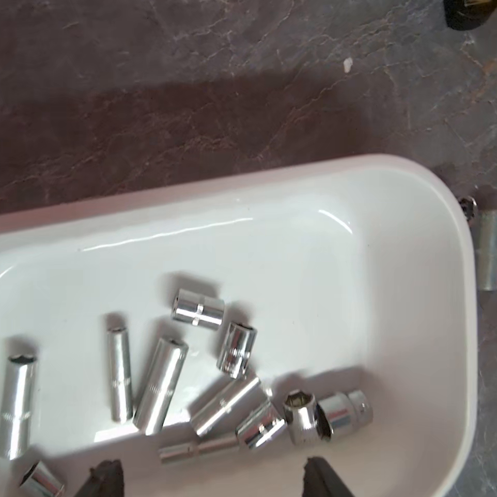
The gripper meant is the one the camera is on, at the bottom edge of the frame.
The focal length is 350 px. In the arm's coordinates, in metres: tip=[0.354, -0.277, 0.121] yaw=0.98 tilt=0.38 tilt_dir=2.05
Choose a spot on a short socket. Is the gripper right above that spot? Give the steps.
Short socket: at (237, 342)
Where the gripper would land: (178, 355)
Gap right in the image ≈ 0.033 m
Gap up in the image ≈ 0.005 m
Image right, in the arm's axes = (cos(yaw), sin(yaw)) = (cos(0.98), sin(0.98)) = (0.557, 0.830)
Image up, in the arm's axes = (-sin(yaw), cos(yaw)) = (-0.830, 0.557)
Move = gap right × image right + gap up × image up = 0.033 × (0.557, 0.830) + 0.005 × (-0.830, 0.557) = (0.014, 0.030) m
New position = tip + move = (0.354, -0.277) + (0.014, 0.030) = (0.368, -0.247) m
Distance to move = √(0.014² + 0.030²) = 0.033 m
Lined up (within 0.02 m)? 0.033 ≥ 0.02, so no
